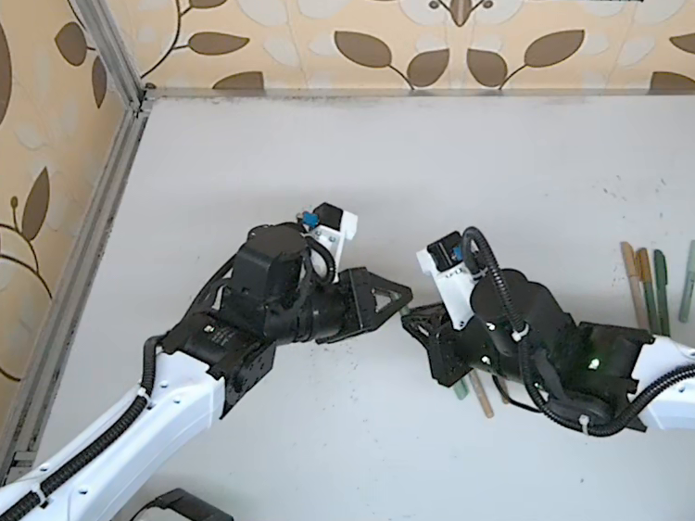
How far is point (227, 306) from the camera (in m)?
0.642
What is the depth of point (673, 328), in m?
0.938
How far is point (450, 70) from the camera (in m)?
1.248
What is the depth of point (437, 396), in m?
0.889
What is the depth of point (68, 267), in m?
1.078
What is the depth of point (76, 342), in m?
0.956
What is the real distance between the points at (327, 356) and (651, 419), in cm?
49.0
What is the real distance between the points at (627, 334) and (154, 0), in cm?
92.2
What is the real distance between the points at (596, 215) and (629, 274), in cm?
11.5
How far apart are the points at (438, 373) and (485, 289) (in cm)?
12.7
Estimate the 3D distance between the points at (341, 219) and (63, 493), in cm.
38.3
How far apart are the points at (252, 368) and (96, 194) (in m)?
0.709
